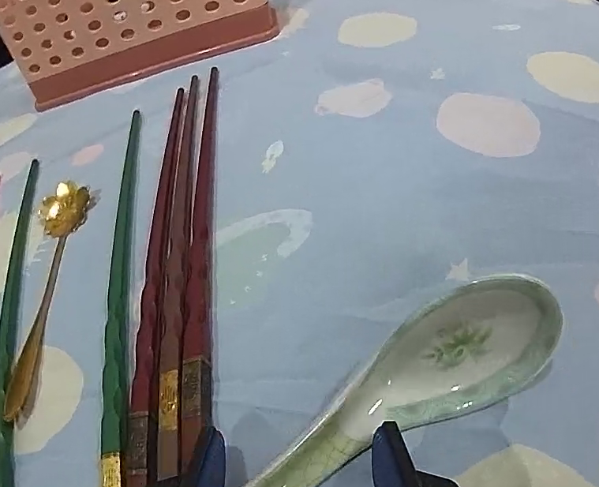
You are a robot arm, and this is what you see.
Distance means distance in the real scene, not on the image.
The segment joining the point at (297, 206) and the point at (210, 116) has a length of 8.8 centimeters.
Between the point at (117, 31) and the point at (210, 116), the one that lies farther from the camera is the point at (117, 31).
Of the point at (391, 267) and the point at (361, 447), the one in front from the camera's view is the point at (361, 447).
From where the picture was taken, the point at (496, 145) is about 19.1 centimeters away.
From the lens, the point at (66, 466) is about 12.9 centimeters away.
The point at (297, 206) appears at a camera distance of 18.5 centimeters.
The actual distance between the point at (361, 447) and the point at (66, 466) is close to 9.2 centimeters.
